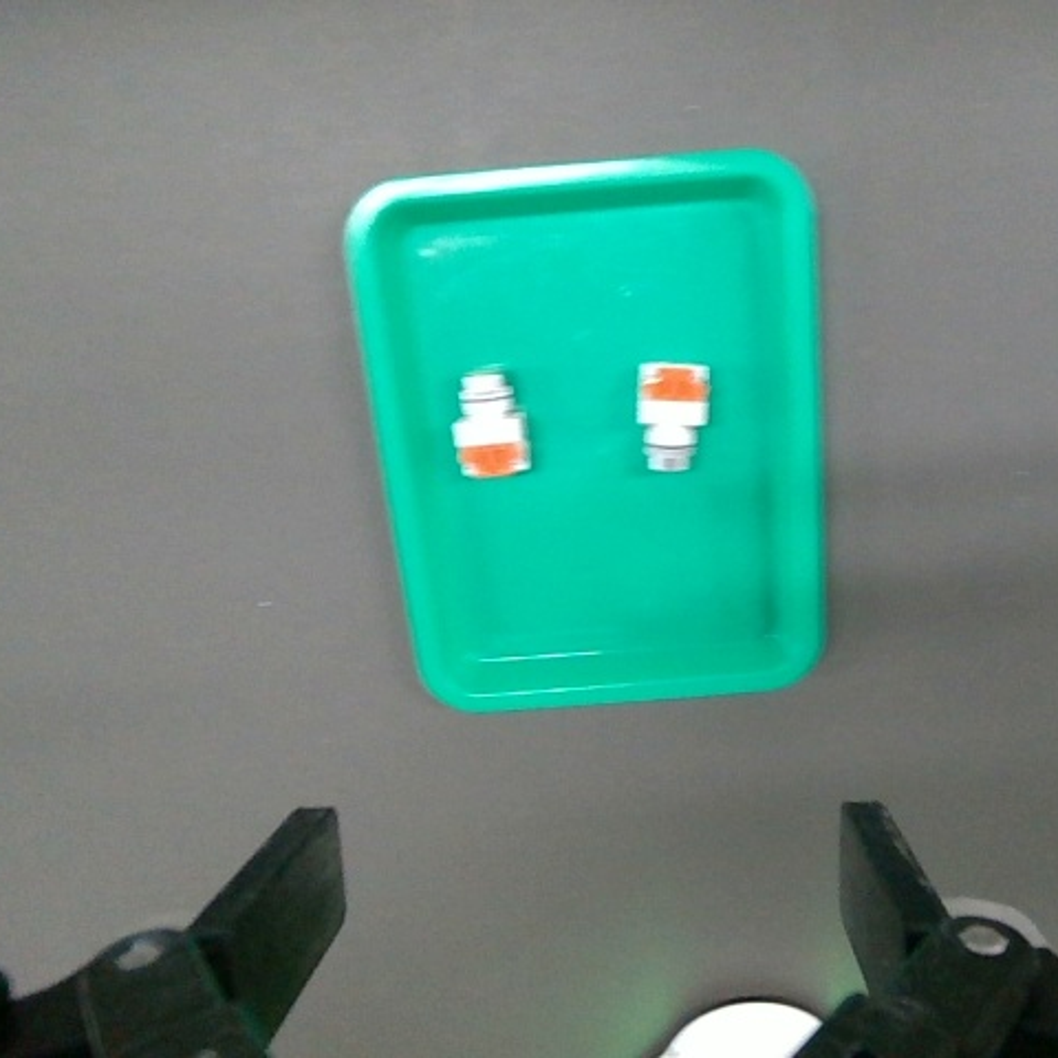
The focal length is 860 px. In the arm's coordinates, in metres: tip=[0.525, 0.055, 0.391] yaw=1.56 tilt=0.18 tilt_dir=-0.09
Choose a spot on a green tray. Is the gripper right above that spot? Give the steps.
Green tray: pixel (594, 578)
Where the gripper would land: (640, 470)
Offset right in the image ≈ -0.032 m
Offset up in the image ≈ -0.073 m
Image right, in the arm's axes = (cos(yaw), sin(yaw)) = (cos(1.56), sin(1.56)) = (0.011, 1.000)
Image up, in the arm's axes = (-sin(yaw), cos(yaw)) = (-1.000, 0.011)
Move = offset right × image right + offset up × image up = -0.032 × (0.011, 1.000) + (-0.073) × (-1.000, 0.011) = (0.073, -0.033) m
New position = tip + move = (0.525, 0.055) + (0.073, -0.033) = (0.598, 0.022) m
Length of the move = √(0.073² + (-0.033)²) = 0.080 m
Lined up (within 0.02 m)? 0.080 ≥ 0.02, so no
